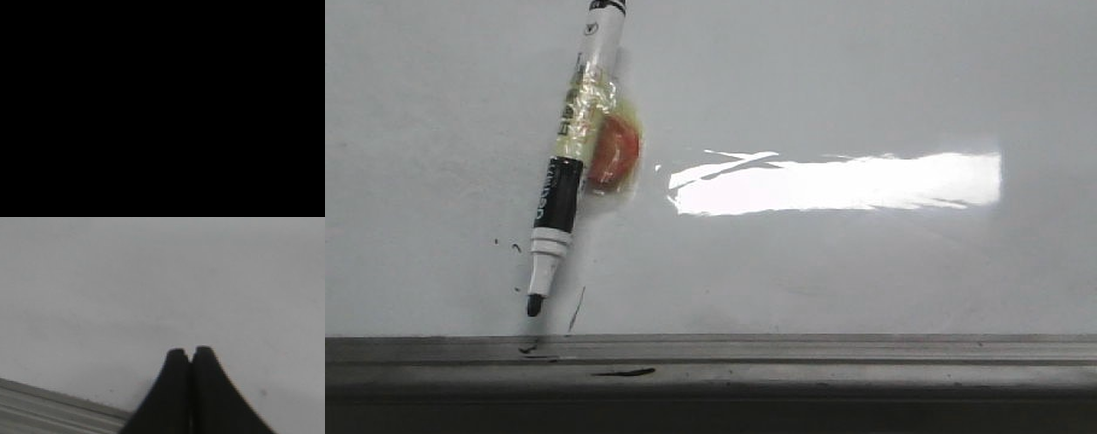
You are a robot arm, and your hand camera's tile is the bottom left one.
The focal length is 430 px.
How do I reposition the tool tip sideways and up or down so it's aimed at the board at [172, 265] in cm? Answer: left 0.8 and up 0.9
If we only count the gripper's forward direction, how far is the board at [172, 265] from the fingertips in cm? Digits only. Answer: 6.6
